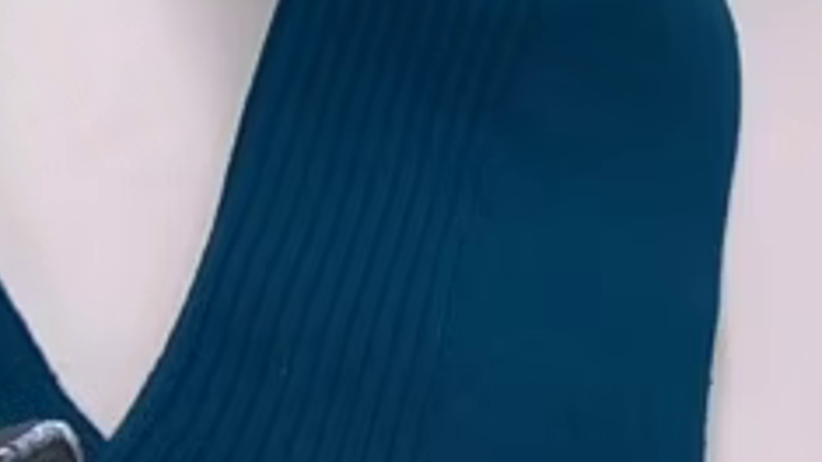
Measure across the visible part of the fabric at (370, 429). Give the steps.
True size ≈ 8.4 cm
Edges: (122, 429), (702, 431)
Size in the image = √((702 − 122)² + (431 − 429)²) = 580 px
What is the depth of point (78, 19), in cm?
22.1
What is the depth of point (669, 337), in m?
0.209
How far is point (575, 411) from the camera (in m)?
0.200
